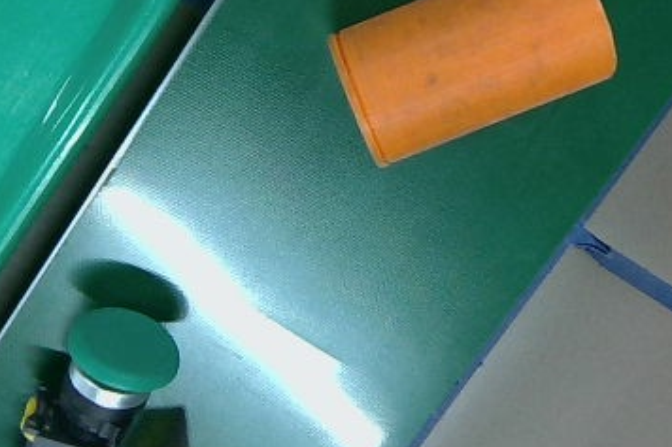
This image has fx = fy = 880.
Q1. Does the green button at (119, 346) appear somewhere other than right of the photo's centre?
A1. yes

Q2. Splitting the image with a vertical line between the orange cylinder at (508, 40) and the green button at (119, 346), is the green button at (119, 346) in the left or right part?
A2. left

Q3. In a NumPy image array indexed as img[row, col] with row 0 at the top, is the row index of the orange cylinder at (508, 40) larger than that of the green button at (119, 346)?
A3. no

